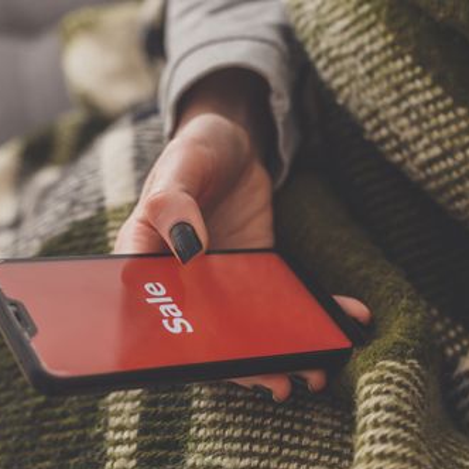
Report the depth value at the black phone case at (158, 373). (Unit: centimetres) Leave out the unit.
44
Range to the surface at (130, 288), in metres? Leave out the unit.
0.47
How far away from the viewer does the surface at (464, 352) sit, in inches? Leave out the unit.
20
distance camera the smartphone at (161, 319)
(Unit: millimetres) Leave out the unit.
459
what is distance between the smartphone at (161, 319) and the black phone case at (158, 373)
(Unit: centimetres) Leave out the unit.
3
